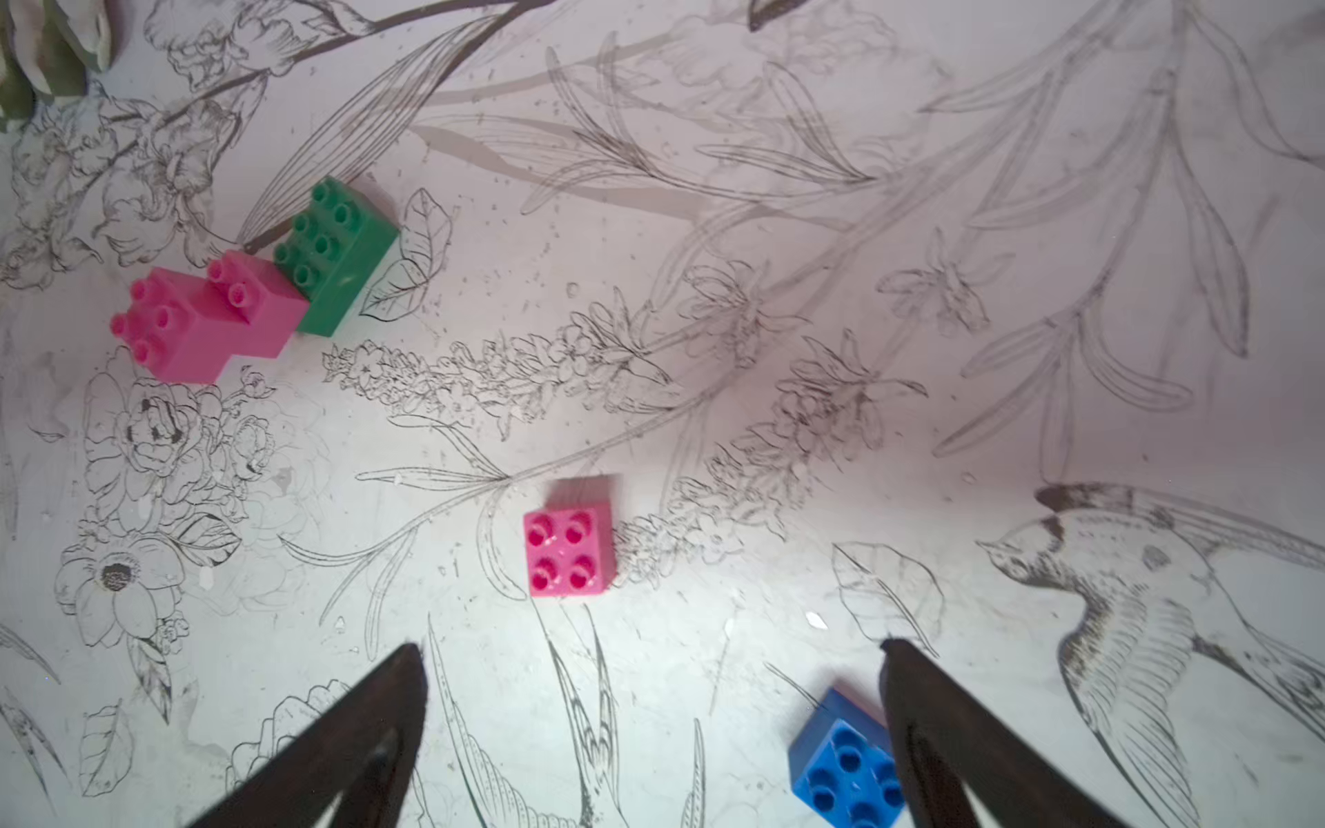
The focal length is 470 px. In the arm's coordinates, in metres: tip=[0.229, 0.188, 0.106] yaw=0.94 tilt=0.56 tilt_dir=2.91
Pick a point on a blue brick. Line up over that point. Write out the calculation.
Blue brick: pixel (839, 757)
Where the gripper would land: (711, 549)
Offset right in the image ~ 0.047 m
Offset up in the image ~ -0.059 m
Image right, in the arm's axes = (cos(yaw), sin(yaw)) = (cos(0.94), sin(0.94)) = (0.590, 0.808)
Image up, in the arm's axes = (-sin(yaw), cos(yaw)) = (-0.808, 0.590)
Move = offset right * image right + offset up * image up = 0.047 * (0.590, 0.808) + (-0.059) * (-0.808, 0.590) = (0.075, 0.003) m
New position = tip + move = (0.229, 0.188) + (0.075, 0.003) = (0.304, 0.191) m
Length of the move = sqrt(0.075**2 + 0.003**2) = 0.075 m
Lined up before the move (within 0.02 m)? 0.075 >= 0.02, so no
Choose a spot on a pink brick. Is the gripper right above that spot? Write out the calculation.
Pink brick: pixel (568, 536)
Where the gripper would land: (711, 549)
Offset right in the image ~ -0.054 m
Offset up in the image ~ 0.006 m
Image right, in the arm's axes = (cos(yaw), sin(yaw)) = (cos(0.94), sin(0.94)) = (0.590, 0.808)
Image up, in the arm's axes = (-sin(yaw), cos(yaw)) = (-0.808, 0.590)
Move = offset right * image right + offset up * image up = -0.054 * (0.590, 0.808) + 0.006 * (-0.808, 0.590) = (-0.037, -0.040) m
New position = tip + move = (0.229, 0.188) + (-0.037, -0.040) = (0.192, 0.148) m
Length of the move = sqrt((-0.037)**2 + (-0.040)**2) = 0.054 m
Lined up (within 0.02 m)? 0.054 >= 0.02, so no
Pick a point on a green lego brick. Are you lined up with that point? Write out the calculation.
Green lego brick: pixel (337, 243)
Where the gripper would land: (711, 549)
Offset right in the image ~ -0.170 m
Offset up in the image ~ 0.125 m
Image right, in the arm's axes = (cos(yaw), sin(yaw)) = (cos(0.94), sin(0.94)) = (0.590, 0.808)
Image up, in the arm's axes = (-sin(yaw), cos(yaw)) = (-0.808, 0.590)
Move = offset right * image right + offset up * image up = -0.170 * (0.590, 0.808) + 0.125 * (-0.808, 0.590) = (-0.201, -0.064) m
New position = tip + move = (0.229, 0.188) + (-0.201, -0.064) = (0.028, 0.124) m
Length of the move = sqrt((-0.201)**2 + (-0.064)**2) = 0.211 m
Lined up (within 0.02 m)? 0.211 >= 0.02, so no
